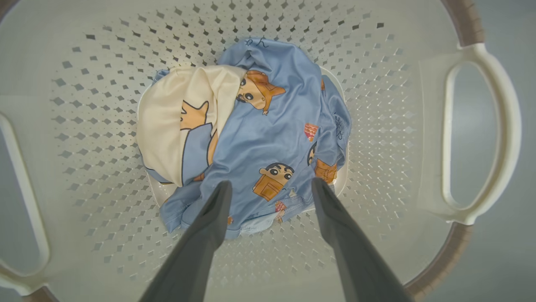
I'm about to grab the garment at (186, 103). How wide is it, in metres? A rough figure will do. Approx. 0.08 m
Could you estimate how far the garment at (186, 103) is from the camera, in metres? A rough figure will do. Approx. 0.19 m
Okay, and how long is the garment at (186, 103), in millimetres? Approx. 123 mm
